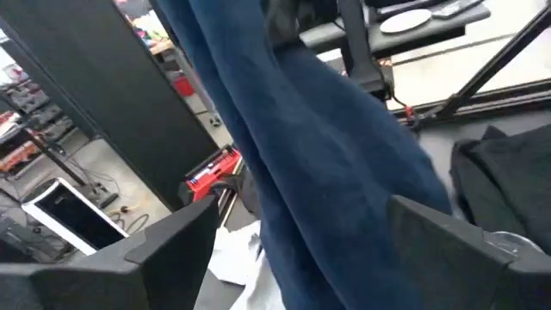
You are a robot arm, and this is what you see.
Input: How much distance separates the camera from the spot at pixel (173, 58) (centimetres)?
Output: 290.9 cm.
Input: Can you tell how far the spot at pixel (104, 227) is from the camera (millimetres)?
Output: 1256 mm.
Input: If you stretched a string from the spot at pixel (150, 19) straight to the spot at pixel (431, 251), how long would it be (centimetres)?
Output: 336.2 cm.
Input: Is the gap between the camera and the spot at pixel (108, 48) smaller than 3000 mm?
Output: Yes.
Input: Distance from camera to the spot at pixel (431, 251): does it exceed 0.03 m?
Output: Yes.
